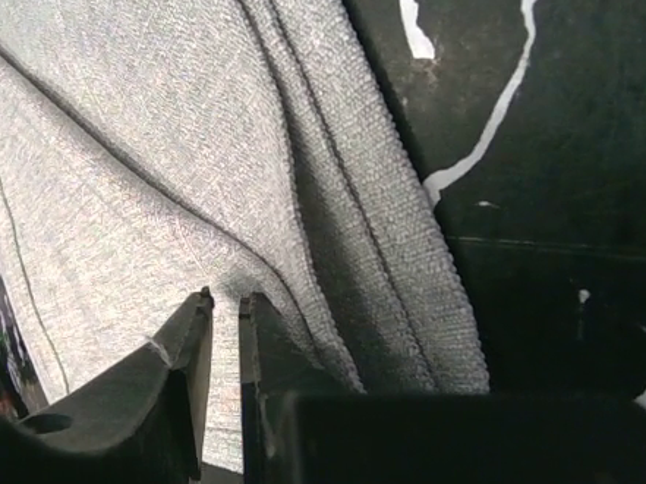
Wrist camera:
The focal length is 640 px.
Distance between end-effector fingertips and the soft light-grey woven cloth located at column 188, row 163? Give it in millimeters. Roughly 36 millimeters.
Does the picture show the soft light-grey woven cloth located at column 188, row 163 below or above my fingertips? Above.
